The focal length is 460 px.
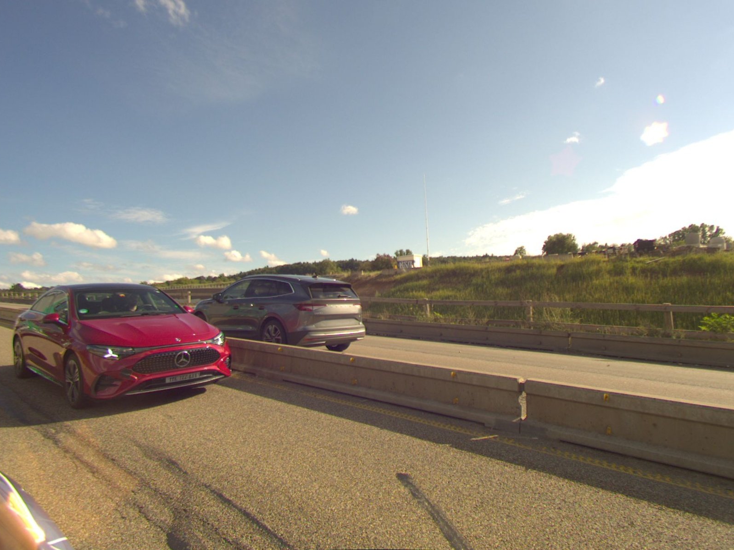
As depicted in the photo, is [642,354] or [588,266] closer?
[642,354]

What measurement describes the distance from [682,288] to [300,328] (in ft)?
128

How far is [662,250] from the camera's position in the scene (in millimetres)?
44917

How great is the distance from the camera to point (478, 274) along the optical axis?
55334 mm

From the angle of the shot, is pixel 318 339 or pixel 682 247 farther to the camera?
pixel 682 247

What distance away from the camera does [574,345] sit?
35.8ft

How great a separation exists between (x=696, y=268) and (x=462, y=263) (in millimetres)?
26873

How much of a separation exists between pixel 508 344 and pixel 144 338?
29.0 feet

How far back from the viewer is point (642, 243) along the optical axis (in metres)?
45.6

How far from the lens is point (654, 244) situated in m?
45.3

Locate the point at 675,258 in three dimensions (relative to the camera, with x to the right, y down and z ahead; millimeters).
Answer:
(28131, -1433, 40644)

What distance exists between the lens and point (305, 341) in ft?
26.4

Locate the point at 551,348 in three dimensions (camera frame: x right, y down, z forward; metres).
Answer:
(4.59, 1.76, 11.19)

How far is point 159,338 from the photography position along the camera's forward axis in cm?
630

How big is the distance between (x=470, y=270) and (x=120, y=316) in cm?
5370

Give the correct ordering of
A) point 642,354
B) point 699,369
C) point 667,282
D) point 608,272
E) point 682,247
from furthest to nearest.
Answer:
1. point 682,247
2. point 608,272
3. point 667,282
4. point 642,354
5. point 699,369

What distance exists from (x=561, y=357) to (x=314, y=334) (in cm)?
552

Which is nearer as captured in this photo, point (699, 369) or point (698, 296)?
point (699, 369)

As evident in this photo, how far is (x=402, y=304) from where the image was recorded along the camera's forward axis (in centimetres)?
771

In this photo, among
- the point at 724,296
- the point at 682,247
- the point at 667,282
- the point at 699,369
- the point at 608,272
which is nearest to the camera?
the point at 699,369

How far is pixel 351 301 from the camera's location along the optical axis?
745cm

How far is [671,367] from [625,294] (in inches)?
1366

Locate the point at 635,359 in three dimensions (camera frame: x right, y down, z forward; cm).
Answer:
(596, 182, 995)
